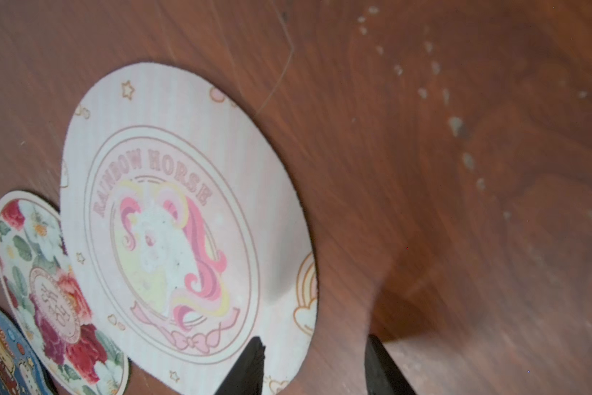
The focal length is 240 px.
Prompt: How far is it, along the gripper's heading, from the fingertips to the coaster at pixel (86, 363)? Reply in plain English.
Response: Something like 63 millimetres.

Prompt: Side of the coaster at pixel (86, 363) with respect to the end effector: left or right? Reply in plain English.
Response: Looks like left.

